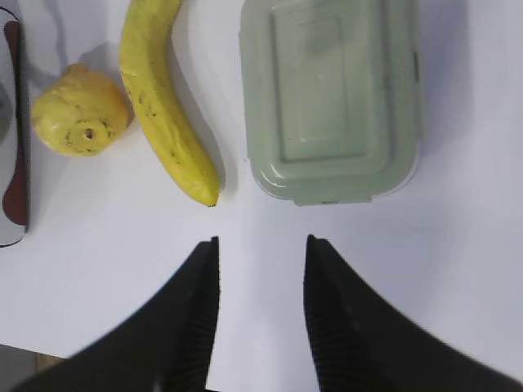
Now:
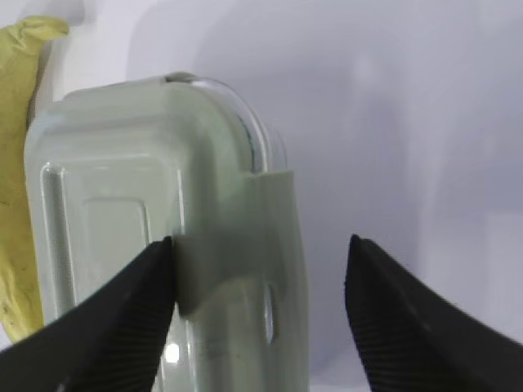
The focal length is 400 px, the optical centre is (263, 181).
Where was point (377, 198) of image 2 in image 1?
[424, 25]
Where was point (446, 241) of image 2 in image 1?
[466, 38]
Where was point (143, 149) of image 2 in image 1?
out of view
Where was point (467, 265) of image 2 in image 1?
[480, 48]
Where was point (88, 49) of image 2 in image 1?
out of view
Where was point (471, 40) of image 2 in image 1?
out of view
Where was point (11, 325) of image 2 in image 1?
[175, 165]
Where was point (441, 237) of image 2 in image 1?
[463, 37]
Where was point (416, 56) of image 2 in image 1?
out of view
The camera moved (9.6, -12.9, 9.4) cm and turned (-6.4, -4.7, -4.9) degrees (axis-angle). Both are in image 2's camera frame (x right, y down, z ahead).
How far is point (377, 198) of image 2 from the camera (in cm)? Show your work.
Match in image 1: (424, 25)
Lens distortion: small
Without the rotation = (424, 25) rotated by (6.4, 4.7, 4.9) degrees = (489, -19)
Shift in y = -19 - 198 = -217 px
Pixels from centre = -19 - 181 = -200 px
Depth = (focal length · move down - pixels from centre · move ahead) / shift = (400 · (-12.9) - (-200) · 9.4) / (-217) = (-5160 - (-1880)) / (-217) = -3280 / (-217) = 15.1 cm
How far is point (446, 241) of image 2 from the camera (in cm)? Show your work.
Match in image 1: (466, 38)
Lens distortion: small
Without the rotation = (466, 38) rotated by (6.4, 4.7, 4.9) degrees = (535, -2)
Shift in y = -2 - 241 = -243 px
Pixels from centre = -2 - 181 = -183 px
Depth = (focal length · move down - pixels from centre · move ahead) / shift = (400 · (-12.9) - (-183) · 9.4) / (-243) = (-5160 - (-1720.2)) / (-243) = -3439.8 / (-243) = 14.2 cm
